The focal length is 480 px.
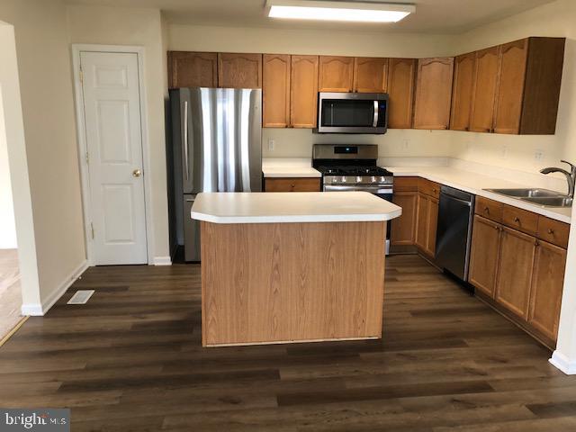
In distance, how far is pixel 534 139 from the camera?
4.12 meters

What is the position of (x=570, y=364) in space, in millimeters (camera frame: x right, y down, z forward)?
(1641, 861, 2793)

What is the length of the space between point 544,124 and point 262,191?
2573 mm

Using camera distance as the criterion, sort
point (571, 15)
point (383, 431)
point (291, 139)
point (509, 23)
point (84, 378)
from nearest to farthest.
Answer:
point (383, 431), point (84, 378), point (571, 15), point (509, 23), point (291, 139)

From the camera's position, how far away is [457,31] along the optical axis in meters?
5.08

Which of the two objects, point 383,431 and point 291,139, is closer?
point 383,431

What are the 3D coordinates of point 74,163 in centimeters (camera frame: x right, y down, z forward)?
(-192, -47, 432)

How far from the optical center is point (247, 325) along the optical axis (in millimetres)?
3039

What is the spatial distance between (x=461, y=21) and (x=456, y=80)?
0.57 m

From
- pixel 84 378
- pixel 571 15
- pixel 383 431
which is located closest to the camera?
pixel 383 431

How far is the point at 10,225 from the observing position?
17.0ft

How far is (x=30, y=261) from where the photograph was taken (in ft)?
11.3

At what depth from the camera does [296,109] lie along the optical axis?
505 centimetres

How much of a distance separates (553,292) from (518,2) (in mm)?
2356

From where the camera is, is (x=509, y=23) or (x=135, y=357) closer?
(x=135, y=357)

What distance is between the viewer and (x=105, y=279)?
430 cm

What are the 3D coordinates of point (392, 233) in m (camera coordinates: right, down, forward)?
(1.12, 0.19, 5.11)

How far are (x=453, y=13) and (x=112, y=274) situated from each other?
3866mm

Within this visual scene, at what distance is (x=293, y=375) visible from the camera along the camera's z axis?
108 inches

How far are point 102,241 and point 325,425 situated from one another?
3.18 m

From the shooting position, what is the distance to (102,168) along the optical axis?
4531mm

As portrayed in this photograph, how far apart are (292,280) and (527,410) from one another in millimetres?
1447

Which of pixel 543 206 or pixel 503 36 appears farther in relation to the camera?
pixel 503 36
